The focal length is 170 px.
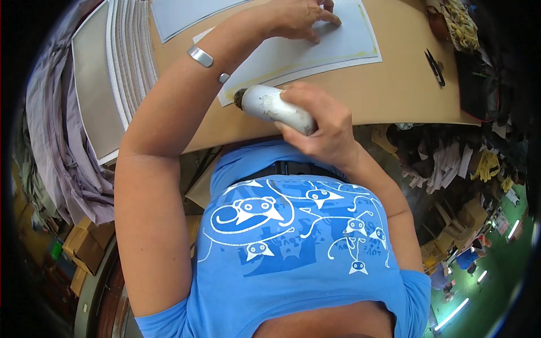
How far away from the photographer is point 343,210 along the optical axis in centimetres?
17.0

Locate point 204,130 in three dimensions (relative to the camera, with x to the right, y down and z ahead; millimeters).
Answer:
(-123, -80, 266)

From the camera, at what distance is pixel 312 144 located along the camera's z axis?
0.182 m

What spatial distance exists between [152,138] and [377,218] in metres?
0.246

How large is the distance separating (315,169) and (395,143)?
2.500ft

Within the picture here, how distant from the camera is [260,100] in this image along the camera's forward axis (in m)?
0.182

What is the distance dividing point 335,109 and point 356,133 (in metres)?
0.966

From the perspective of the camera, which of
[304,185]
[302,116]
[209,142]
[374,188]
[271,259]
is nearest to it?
[271,259]

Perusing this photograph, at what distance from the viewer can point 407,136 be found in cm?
66.4

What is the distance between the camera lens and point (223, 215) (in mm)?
165

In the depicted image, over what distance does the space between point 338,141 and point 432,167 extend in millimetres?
859

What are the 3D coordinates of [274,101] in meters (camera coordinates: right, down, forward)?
(-0.002, -0.082, 0.175)

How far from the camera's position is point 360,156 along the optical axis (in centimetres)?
20.7

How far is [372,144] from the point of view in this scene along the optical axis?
1.077 meters

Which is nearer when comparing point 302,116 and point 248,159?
point 302,116

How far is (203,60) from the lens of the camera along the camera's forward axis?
4.52 inches

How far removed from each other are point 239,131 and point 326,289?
0.243 metres

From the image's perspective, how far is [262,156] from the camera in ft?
0.872

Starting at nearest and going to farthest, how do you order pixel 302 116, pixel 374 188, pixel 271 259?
pixel 271 259
pixel 302 116
pixel 374 188

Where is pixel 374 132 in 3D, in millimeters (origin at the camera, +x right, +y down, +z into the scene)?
(666, -308, 1019)

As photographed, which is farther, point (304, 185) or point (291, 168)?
point (291, 168)

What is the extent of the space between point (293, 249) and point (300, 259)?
12 mm

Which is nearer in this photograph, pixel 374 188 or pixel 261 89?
pixel 261 89
